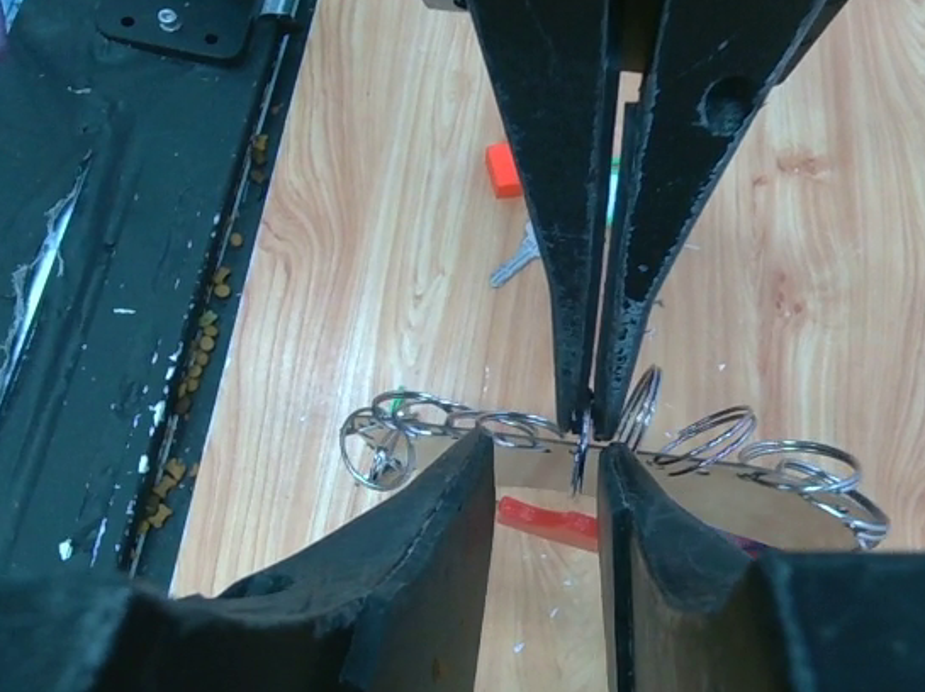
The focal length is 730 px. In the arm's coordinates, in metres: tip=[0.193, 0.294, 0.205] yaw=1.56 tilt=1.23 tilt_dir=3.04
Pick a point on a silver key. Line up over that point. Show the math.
Silver key: at (503, 277)
Spot straight below the gripper: (463, 547)
Offset right in the picture ≈ 0.014 m
Offset up in the picture ≈ 0.132 m
Picture right, in the arm's axes = (cos(yaw), sin(yaw)) = (cos(1.56), sin(1.56)) = (0.011, 1.000)
Picture up, in the arm's axes = (-sin(yaw), cos(yaw)) = (-1.000, 0.011)
Move = offset right × picture right + offset up × picture up = 0.014 × (0.011, 1.000) + 0.132 × (-1.000, 0.011) = (-0.132, 0.015) m
Target = tip + move = (0.193, 0.294) + (-0.132, 0.015) = (0.061, 0.309) m
Length of the move = √((-0.132)² + 0.015²) = 0.133 m
Lined up before the move (within 0.02 m)? 0.133 ≥ 0.02, so no
